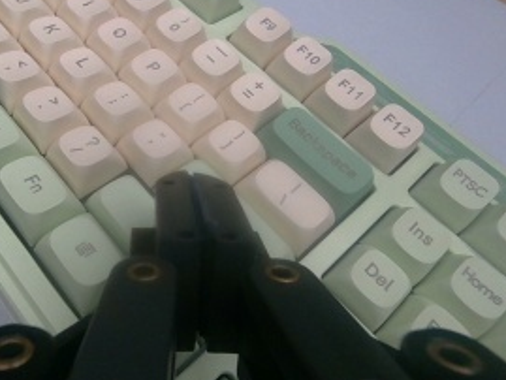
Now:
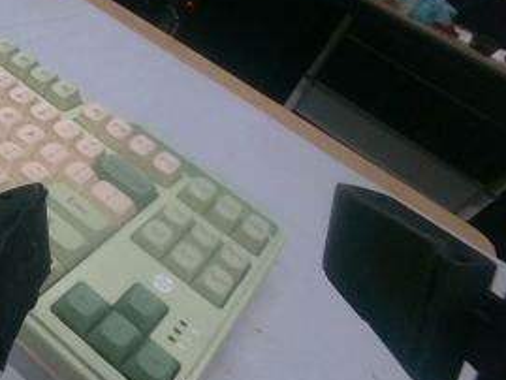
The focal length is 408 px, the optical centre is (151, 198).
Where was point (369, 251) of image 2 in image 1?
on the gripper
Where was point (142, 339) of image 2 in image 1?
out of view
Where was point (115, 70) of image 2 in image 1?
out of view
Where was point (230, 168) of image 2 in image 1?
[475, 121]
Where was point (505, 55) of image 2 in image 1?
out of view
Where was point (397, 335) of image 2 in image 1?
on the gripper
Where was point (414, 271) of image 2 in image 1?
on the gripper
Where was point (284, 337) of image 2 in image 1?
out of view
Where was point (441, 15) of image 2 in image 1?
out of view
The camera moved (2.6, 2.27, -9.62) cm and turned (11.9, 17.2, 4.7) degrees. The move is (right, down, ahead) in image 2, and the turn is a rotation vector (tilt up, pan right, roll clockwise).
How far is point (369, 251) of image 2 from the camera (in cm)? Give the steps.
Same point in image 1: it moves with the camera, so can't triangulate
Estimated depth: about 8.3 cm
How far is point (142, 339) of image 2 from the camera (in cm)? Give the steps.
Same point in image 1: out of view, so can't triangulate
Estimated depth: about 17.2 cm
